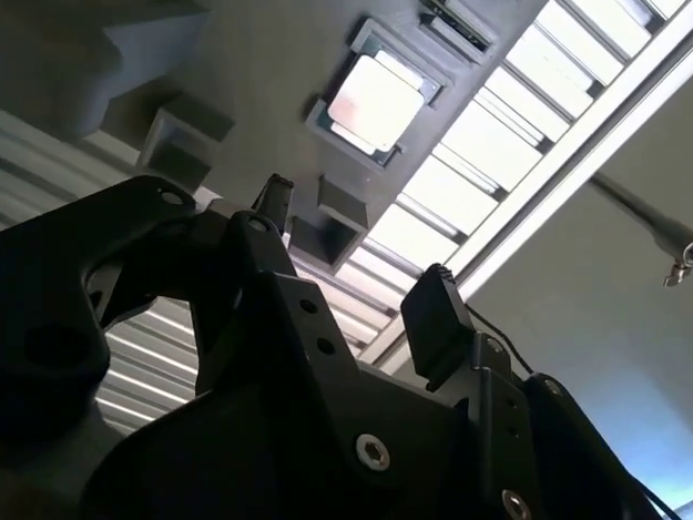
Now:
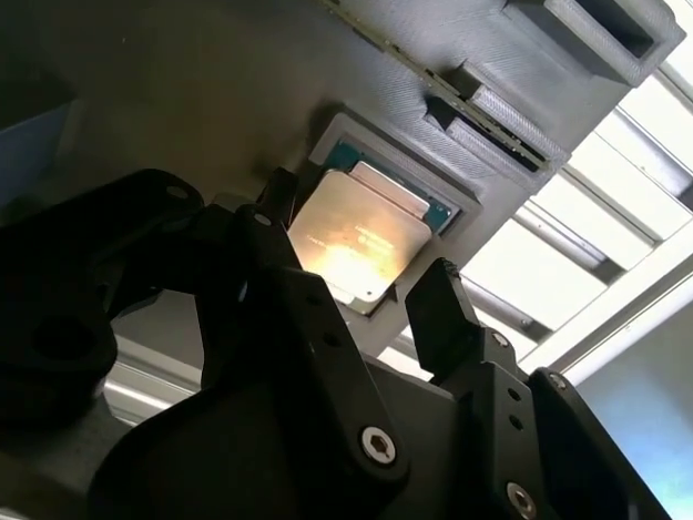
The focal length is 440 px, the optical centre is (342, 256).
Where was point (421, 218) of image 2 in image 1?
[418, 90]
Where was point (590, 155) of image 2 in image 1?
[525, 55]
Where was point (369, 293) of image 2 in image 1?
[385, 144]
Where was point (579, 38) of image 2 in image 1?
out of view
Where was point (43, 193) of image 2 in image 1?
[179, 78]
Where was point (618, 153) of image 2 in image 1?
[542, 54]
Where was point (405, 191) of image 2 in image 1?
[408, 71]
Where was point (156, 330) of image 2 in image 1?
[239, 185]
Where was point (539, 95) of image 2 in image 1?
[488, 10]
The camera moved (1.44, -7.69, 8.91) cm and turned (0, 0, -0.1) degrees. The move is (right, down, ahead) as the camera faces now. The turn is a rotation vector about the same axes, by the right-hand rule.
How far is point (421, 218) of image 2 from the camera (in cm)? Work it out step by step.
Match in image 1: (418, 90)
Lens distortion: small
Without the rotation = (418, 90) rotated by (0, 0, 0.1) degrees = (418, 90)
Shift in y = 90 - 218 = -128 px
Pixels from centre = 90 - 256 = -166 px
Depth = (focal length * move down - pixels from centre * move ahead) / shift = (440 * (-7.69) - (-166) * 8.91) / (-128) = (-3383.6 - (-1479.06)) / (-128) = -1904.54 / (-128) = 14.9 cm
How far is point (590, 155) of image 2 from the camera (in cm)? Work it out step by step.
Match in image 1: (525, 55)
Lens distortion: small
Without the rotation = (525, 55) rotated by (0, 0, 0.1) degrees = (525, 55)
Shift in y = 55 - 155 = -100 px
Pixels from centre = 55 - 256 = -201 px
Depth = (focal length * move down - pixels from centre * move ahead) / shift = (440 * (-7.69) - (-201) * 8.91) / (-100) = (-3383.6 - (-1790.91)) / (-100) = -1592.69 / (-100) = 15.9 cm
